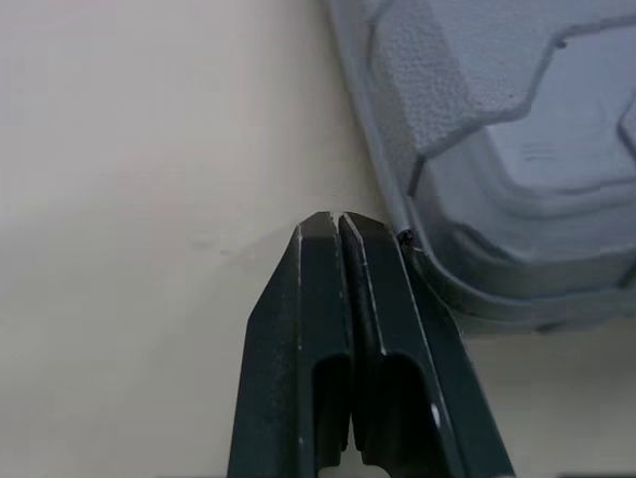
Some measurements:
If I'm looking through this camera, how far away is point (544, 226)? Give it in metres. Leave out the unit.
Answer: 0.061
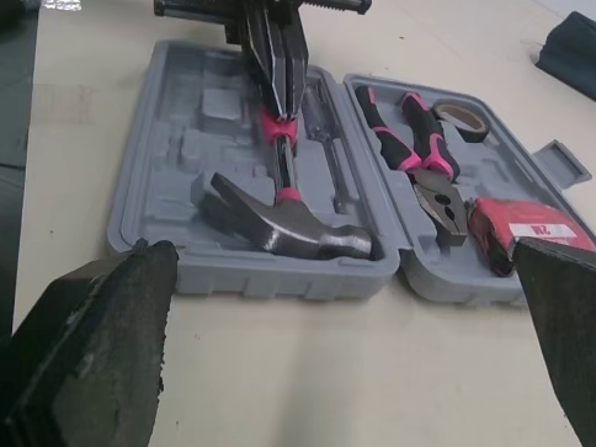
If I'm looking through this camera, how far away is point (318, 257)? Give it in metres. Leave out the unit.
Answer: 0.207
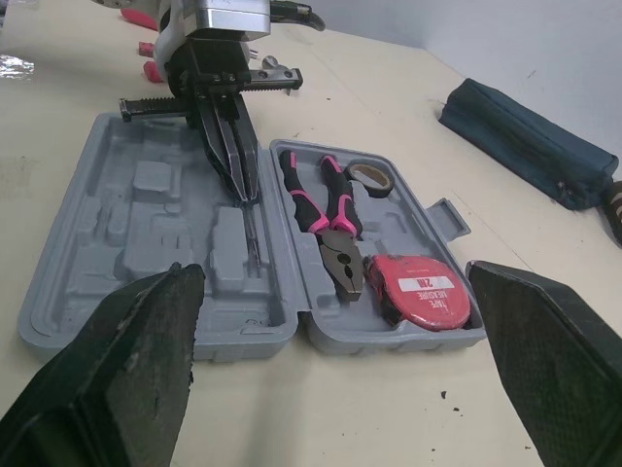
If I'm looking through this camera, how far away is point (568, 145)? Give it in metres. Leave out the unit.
Answer: 0.488
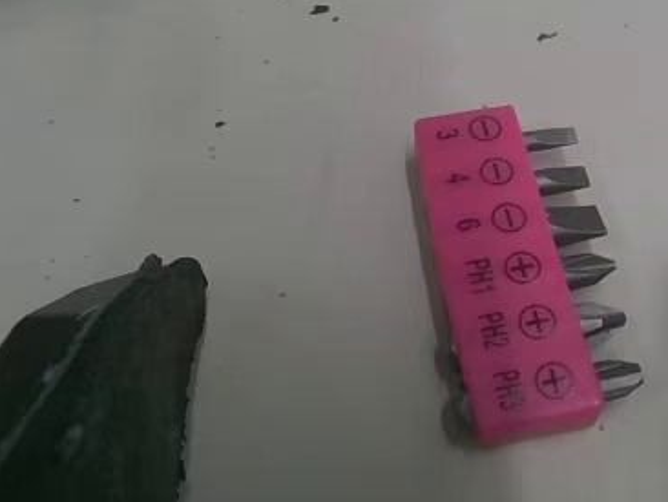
If I'm looking through this camera, how far away is point (13, 344)? Give it in metres. Leave out the unit.
Answer: 0.071
